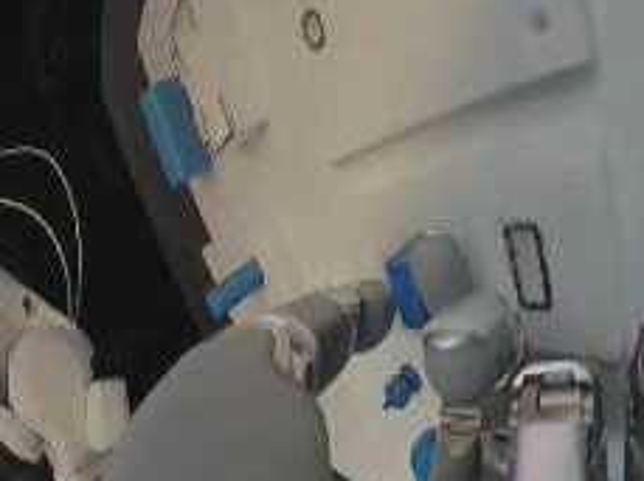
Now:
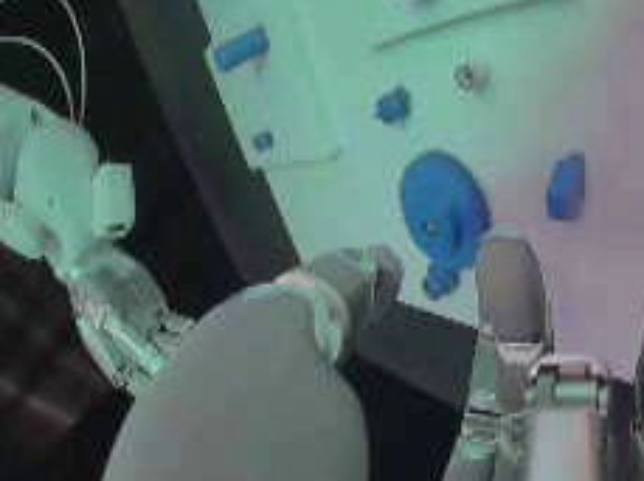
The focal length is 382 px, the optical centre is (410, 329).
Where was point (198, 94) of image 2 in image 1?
[201, 277]
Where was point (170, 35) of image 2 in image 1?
[170, 213]
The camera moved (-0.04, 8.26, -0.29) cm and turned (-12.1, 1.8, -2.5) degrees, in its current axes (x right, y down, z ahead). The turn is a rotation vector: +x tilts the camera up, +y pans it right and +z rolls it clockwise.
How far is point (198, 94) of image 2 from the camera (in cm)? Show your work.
Match in image 1: (201, 277)
Lens distortion: too large to triangulate
Depth by eye ~ 38.6 cm
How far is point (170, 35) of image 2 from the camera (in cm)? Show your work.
Match in image 1: (170, 213)
Lens distortion: too large to triangulate
Depth by eye ~ 35.5 cm
